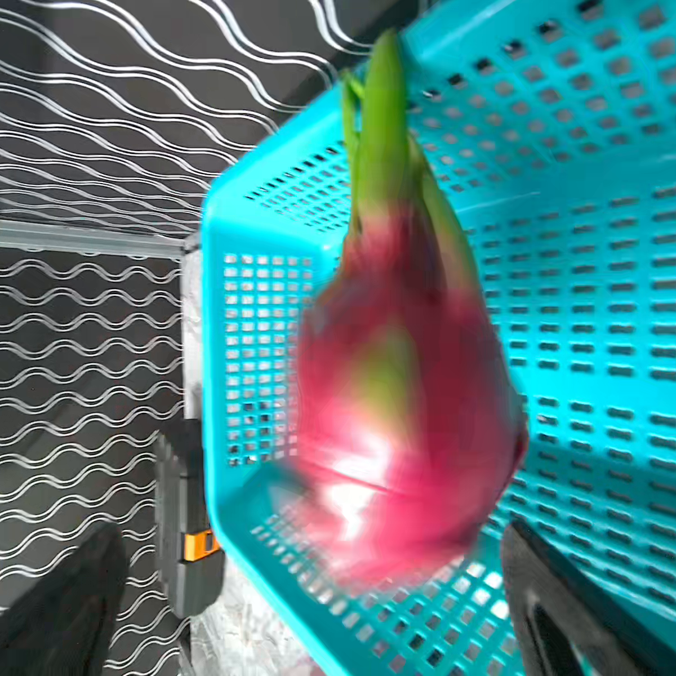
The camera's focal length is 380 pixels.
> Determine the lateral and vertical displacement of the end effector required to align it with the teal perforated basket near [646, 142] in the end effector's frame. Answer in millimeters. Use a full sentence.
The in-plane displacement from the gripper axis to the teal perforated basket near [646, 142] amounts to 137 mm to the right and 84 mm up.
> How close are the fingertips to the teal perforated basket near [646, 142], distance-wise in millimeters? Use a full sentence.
The teal perforated basket near [646, 142] sits 197 mm from the gripper's fingertips.
